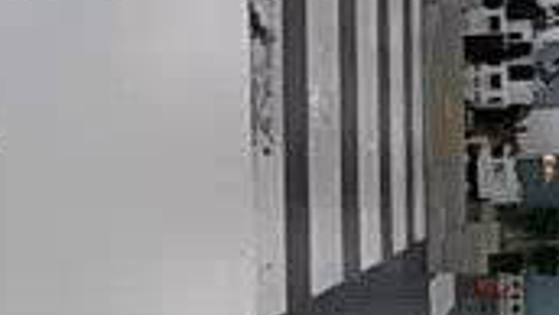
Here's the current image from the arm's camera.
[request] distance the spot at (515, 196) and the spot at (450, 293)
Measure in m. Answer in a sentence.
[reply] The actual distance between the spot at (515, 196) and the spot at (450, 293) is close to 2.106 meters.
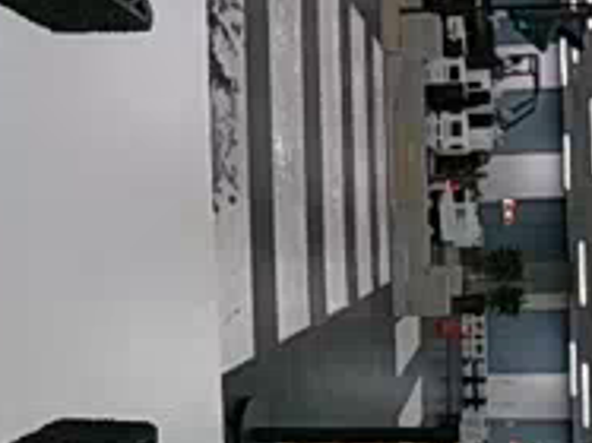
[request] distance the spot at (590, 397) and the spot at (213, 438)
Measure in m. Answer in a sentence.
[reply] The actual distance between the spot at (590, 397) and the spot at (213, 438) is close to 9.741 meters.
